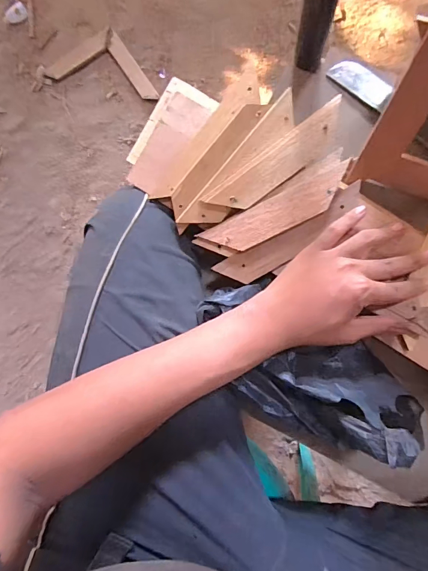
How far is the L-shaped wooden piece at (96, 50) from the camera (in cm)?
85.6
